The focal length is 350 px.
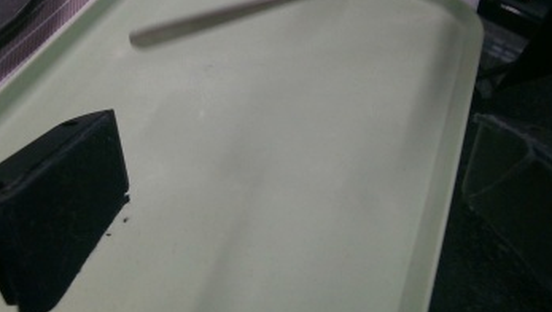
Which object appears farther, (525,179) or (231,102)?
(231,102)

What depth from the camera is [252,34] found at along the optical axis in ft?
0.84

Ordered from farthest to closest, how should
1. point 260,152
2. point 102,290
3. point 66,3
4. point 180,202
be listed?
point 66,3
point 260,152
point 180,202
point 102,290

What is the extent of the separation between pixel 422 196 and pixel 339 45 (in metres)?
0.13

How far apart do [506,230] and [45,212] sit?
3.63 inches

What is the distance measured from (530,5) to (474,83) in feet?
1.91

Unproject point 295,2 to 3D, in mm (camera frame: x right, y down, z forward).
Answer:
(15, -124, 279)

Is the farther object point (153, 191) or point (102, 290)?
point (153, 191)

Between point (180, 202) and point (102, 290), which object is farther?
point (180, 202)

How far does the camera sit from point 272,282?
18.4 cm

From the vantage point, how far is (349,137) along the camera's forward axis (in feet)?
0.76

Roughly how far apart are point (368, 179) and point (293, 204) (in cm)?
5.2

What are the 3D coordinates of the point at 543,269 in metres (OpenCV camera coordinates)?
(0.050, 0.021, 0.065)

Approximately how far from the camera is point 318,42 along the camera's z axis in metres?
0.26

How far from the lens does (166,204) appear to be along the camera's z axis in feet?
0.64

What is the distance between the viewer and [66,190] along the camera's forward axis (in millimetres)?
67

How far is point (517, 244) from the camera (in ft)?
0.23

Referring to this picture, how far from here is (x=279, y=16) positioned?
26.9cm

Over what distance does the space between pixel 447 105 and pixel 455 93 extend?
14mm

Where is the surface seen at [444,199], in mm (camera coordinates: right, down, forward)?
(104, 27, 213)

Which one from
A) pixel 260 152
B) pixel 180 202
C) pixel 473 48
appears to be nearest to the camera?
pixel 180 202

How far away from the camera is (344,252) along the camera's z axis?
7.74 inches

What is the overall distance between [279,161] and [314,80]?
2.77 inches
